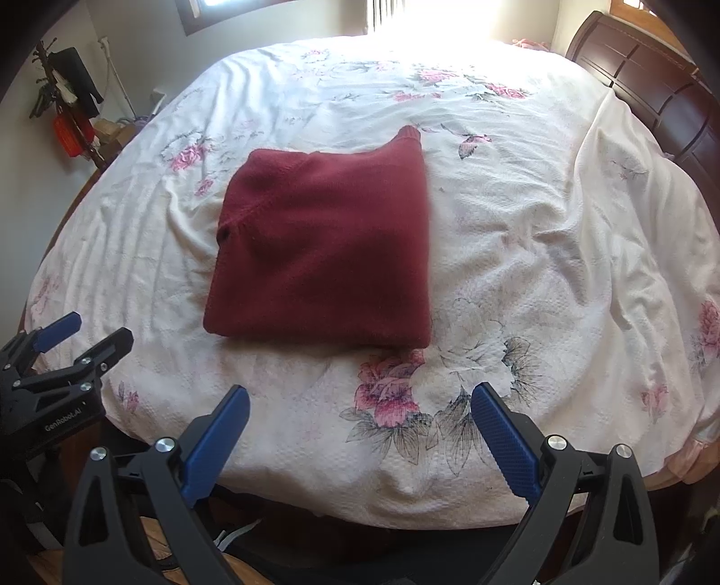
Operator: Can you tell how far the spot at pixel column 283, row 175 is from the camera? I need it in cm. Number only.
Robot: 29.5
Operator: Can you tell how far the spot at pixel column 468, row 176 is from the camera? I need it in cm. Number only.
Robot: 34.8
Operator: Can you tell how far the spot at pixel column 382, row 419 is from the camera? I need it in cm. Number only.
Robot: 23.6
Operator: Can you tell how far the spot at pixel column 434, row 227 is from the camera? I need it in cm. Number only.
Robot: 31.5
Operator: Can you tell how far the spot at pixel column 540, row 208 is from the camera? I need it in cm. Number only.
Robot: 31.2
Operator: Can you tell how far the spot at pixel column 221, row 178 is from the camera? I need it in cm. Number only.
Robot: 41.4
